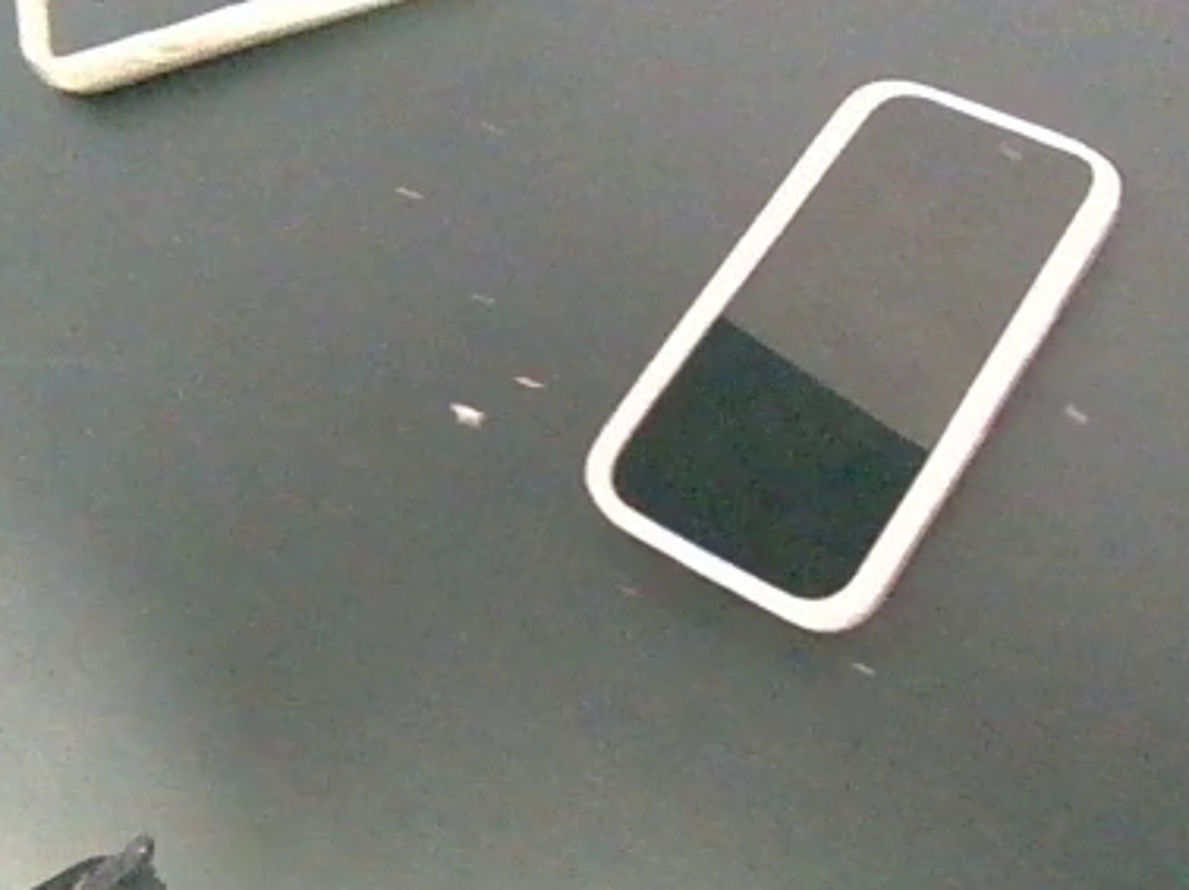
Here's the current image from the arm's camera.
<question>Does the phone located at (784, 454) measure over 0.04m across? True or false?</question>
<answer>True.</answer>
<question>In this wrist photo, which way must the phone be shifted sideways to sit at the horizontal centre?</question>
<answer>Left.</answer>
